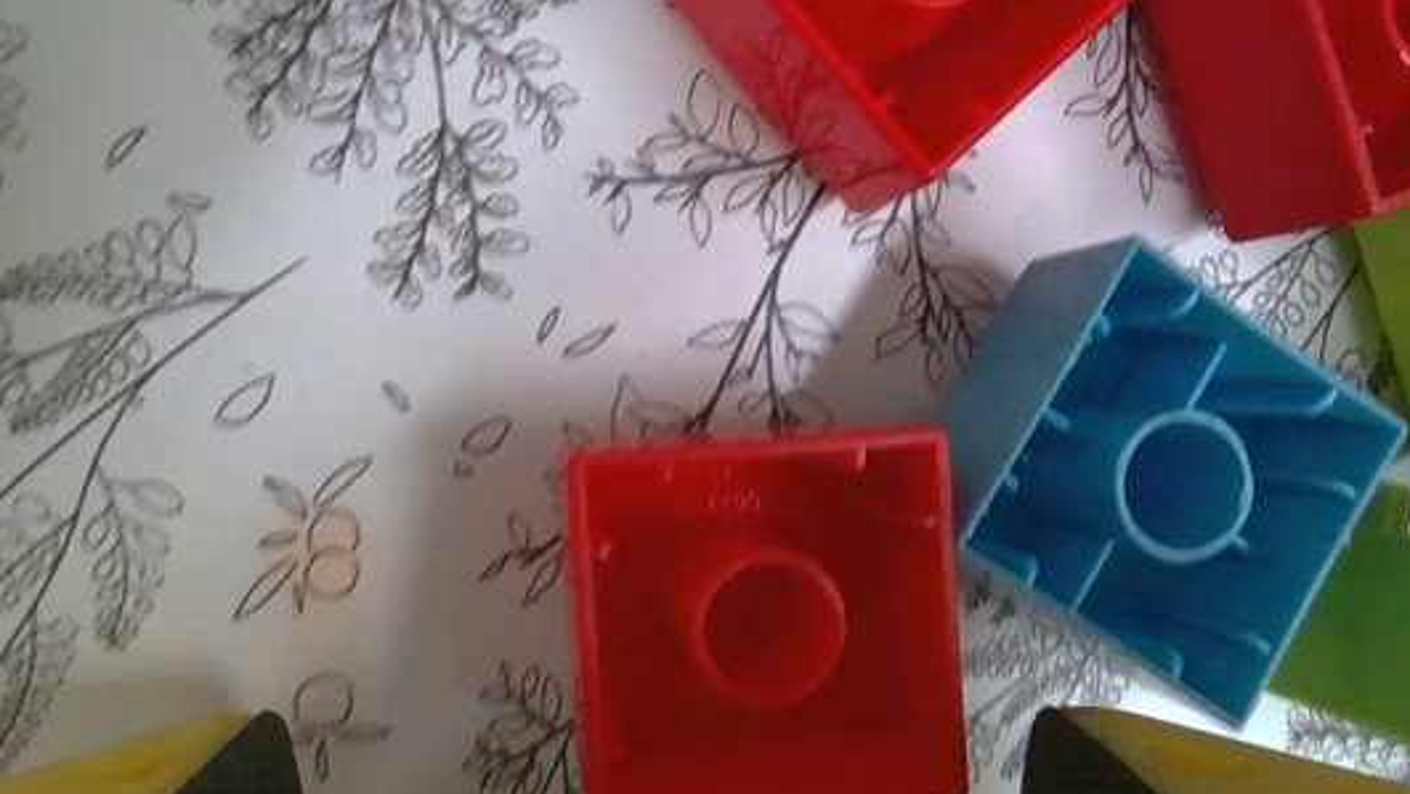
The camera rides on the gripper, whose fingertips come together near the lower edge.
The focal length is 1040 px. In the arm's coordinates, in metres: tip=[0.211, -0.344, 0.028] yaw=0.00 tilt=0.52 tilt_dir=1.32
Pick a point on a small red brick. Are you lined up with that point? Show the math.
Small red brick: at (766, 633)
Where the gripper would land: (660, 759)
Error right in the image ≈ 0.008 m
Error up in the image ≈ 0.012 m
Image right, in the arm's axes = (cos(yaw), sin(yaw)) = (cos(0.00), sin(0.00)) = (1.000, 0.000)
Image up, in the arm's axes = (-sin(yaw), cos(yaw)) = (0.000, 1.000)
Move = error right * image right + error up * image up = 0.008 * (1.000, 0.000) + 0.012 * (0.000, 1.000) = (0.008, 0.012) m
New position = tip + move = (0.211, -0.344) + (0.008, 0.012) = (0.219, -0.332) m
Length of the move = sqrt(0.008^2 + 0.012^2) = 0.014 m
Lined up (within 0.02 m)? 0.014 < 0.02, so yes
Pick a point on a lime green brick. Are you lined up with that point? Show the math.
Lime green brick: at (1408, 649)
Where the gripper would land: (660, 759)
Error right in the image ≈ 0.070 m
Error up in the image ≈ 0.008 m
Image right, in the arm's axes = (cos(yaw), sin(yaw)) = (cos(0.00), sin(0.00)) = (1.000, 0.000)
Image up, in the arm's axes = (-sin(yaw), cos(yaw)) = (0.000, 1.000)
Move = error right * image right + error up * image up = 0.070 * (1.000, 0.000) + 0.008 * (0.000, 1.000) = (0.070, 0.008) m
New position = tip + move = (0.211, -0.344) + (0.070, 0.008) = (0.281, -0.336) m
Length of the move = sqrt(0.070^2 + 0.008^2) = 0.070 m
Lined up (within 0.02 m)? 0.070 >= 0.02, so no
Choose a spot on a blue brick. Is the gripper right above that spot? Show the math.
Blue brick: at (1177, 474)
Where the gripper would land: (660, 759)
Error right in the image ≈ 0.051 m
Error up in the image ≈ 0.025 m
Image right, in the arm's axes = (cos(yaw), sin(yaw)) = (cos(0.00), sin(0.00)) = (1.000, 0.000)
Image up, in the arm's axes = (-sin(yaw), cos(yaw)) = (0.000, 1.000)
Move = error right * image right + error up * image up = 0.051 * (1.000, 0.000) + 0.025 * (0.000, 1.000) = (0.051, 0.025) m
New position = tip + move = (0.211, -0.344) + (0.051, 0.025) = (0.262, -0.319) m
Length of the move = sqrt(0.051^2 + 0.025^2) = 0.057 m
Lined up (within 0.02 m)? 0.057 >= 0.02, so no
